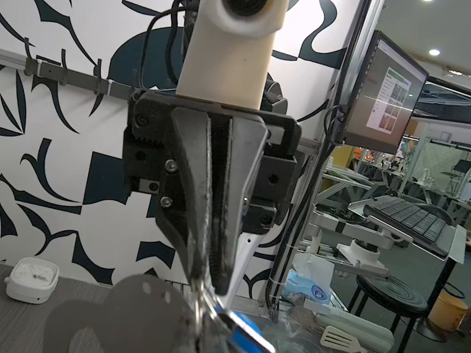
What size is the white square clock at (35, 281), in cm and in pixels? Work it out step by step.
Physical span ≈ 9.6 cm
Opposite edges: (9, 274), (55, 287)
Span in the image = √((55 - 9)² + (287 - 274)²) = 48 px
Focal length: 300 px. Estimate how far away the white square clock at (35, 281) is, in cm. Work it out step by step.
Depth = focal length × physical span / span in the image = 300 × 9.6 / 48 = 60.0 cm
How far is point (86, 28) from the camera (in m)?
0.673
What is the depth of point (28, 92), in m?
0.694
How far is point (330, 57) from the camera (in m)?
0.716
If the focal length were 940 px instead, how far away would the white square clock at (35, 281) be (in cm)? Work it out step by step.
Depth = focal length × physical span / span in the image = 940 × 9.6 / 48 = 188.0 cm
